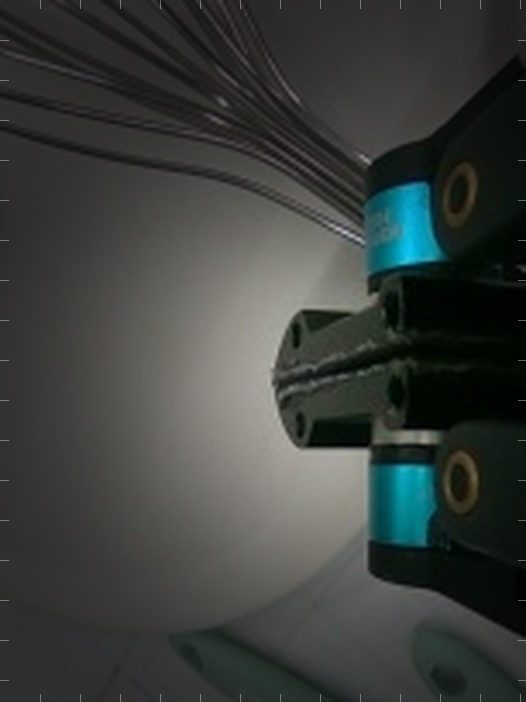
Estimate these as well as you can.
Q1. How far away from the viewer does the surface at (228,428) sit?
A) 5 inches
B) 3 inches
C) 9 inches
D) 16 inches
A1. A

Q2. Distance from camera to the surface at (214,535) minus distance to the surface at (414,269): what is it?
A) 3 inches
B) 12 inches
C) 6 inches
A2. A

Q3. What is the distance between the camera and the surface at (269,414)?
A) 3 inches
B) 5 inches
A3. B

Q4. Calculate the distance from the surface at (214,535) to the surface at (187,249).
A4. 2 inches.

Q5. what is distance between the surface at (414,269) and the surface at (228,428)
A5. 3 inches.

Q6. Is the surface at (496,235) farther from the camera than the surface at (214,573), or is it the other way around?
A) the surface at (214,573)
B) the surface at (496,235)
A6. A

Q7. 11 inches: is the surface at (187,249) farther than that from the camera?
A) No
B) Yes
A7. A

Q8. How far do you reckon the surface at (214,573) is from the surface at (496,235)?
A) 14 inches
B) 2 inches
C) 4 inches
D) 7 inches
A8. C

